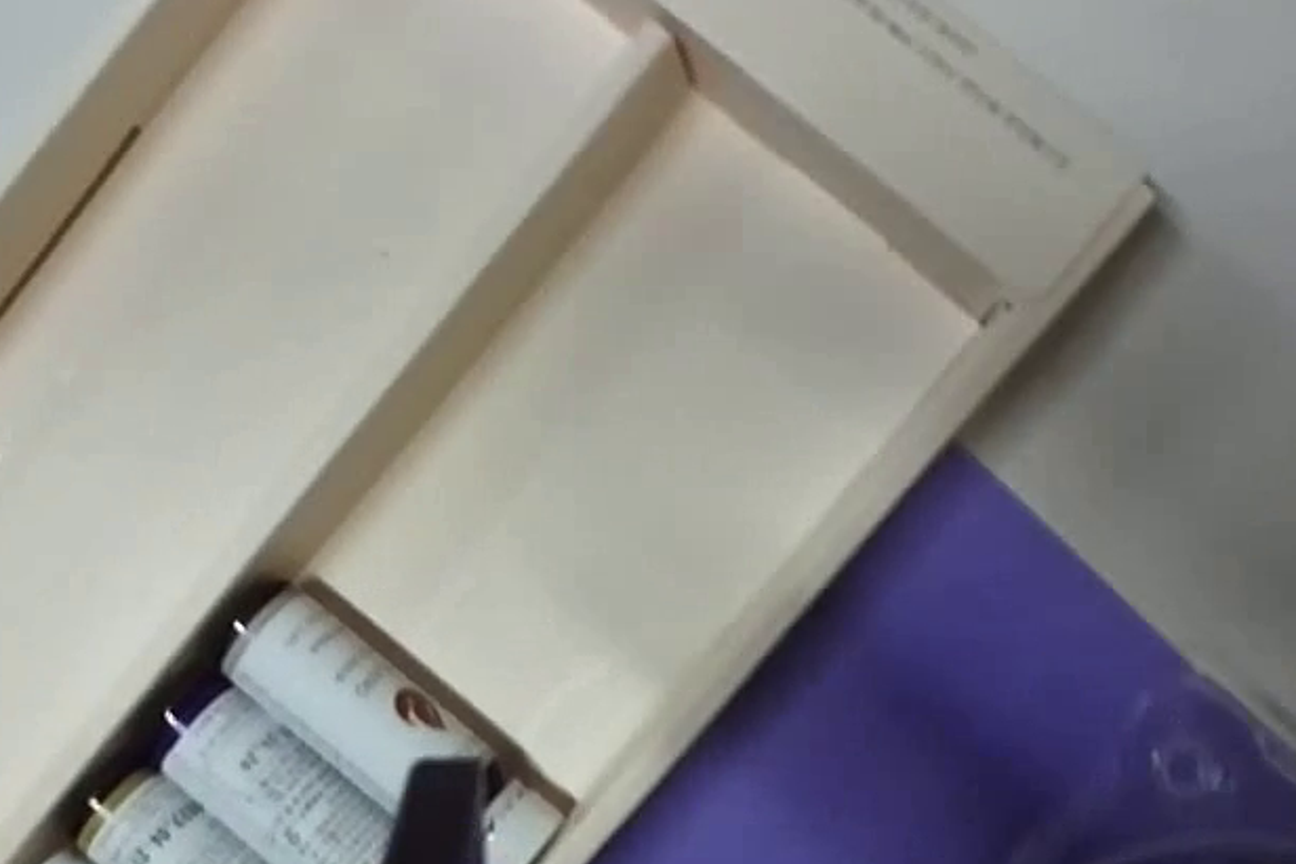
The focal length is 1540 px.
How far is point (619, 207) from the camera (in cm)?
32.8
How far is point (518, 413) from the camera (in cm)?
33.1
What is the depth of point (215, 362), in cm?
33.6
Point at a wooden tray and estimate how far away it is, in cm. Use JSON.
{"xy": [548, 225], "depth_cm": 31.5}
